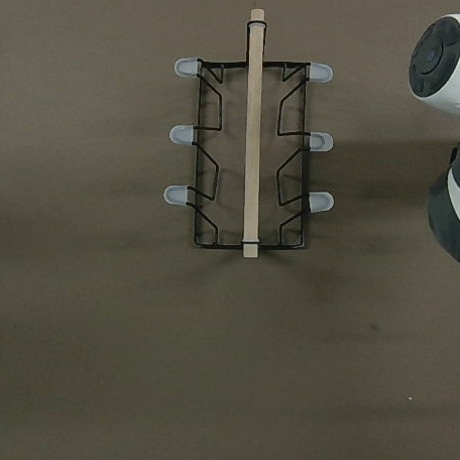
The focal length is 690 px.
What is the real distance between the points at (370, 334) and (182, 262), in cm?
24.4
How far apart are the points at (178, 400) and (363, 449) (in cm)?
22.7
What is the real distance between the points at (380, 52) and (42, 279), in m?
0.505
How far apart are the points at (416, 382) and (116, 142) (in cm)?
46.4
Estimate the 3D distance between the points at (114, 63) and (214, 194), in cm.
21.0
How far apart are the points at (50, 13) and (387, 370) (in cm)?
60.7
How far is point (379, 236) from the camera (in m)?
0.848
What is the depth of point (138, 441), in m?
0.815
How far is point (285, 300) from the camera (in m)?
0.840
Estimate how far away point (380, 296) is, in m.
0.839
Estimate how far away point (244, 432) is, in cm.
81.7
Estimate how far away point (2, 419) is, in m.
0.821
